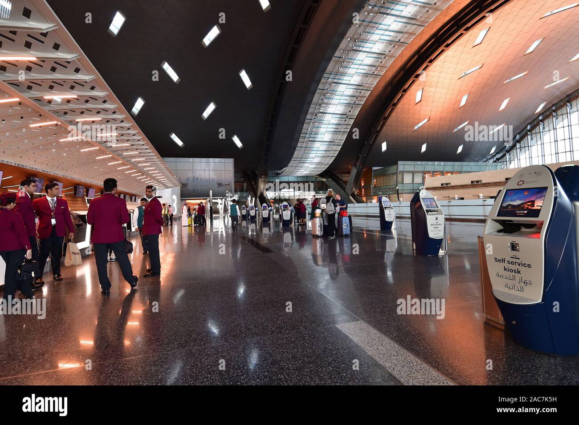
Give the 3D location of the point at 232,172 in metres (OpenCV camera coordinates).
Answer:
(-8.30, -5.89, 42.25)

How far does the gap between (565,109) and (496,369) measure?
63.7 metres

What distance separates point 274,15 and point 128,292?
22.3 metres

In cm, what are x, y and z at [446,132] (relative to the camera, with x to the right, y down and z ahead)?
(2340, -1188, 4297)

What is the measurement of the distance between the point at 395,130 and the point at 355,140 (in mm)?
5524

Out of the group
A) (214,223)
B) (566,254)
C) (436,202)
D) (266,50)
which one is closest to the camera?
(566,254)

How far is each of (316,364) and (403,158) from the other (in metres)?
50.4

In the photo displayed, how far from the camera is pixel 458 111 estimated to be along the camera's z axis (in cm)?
3881

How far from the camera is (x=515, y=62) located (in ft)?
105

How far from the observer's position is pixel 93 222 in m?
4.80

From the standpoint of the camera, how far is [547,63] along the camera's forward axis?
34.1m

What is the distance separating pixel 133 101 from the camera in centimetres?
2723

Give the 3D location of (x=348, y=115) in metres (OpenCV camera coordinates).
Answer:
(7.00, -11.45, 34.03)

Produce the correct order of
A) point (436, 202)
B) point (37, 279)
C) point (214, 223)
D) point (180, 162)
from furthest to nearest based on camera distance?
point (180, 162), point (214, 223), point (436, 202), point (37, 279)

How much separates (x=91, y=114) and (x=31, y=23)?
4853mm

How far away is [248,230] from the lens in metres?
18.7

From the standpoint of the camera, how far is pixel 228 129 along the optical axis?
1346 inches

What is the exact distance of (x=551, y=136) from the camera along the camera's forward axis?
4803cm

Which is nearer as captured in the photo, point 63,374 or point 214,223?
point 63,374

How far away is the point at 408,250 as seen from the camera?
7906mm

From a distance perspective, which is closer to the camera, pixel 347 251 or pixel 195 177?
pixel 347 251

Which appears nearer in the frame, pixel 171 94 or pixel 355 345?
pixel 355 345
